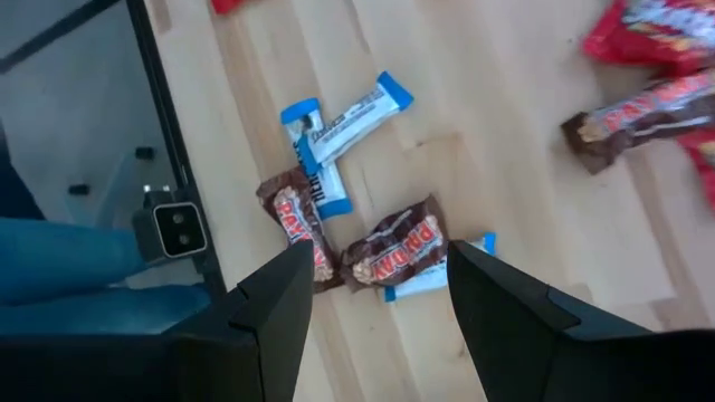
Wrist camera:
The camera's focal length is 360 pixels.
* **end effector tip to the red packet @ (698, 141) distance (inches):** 8.7
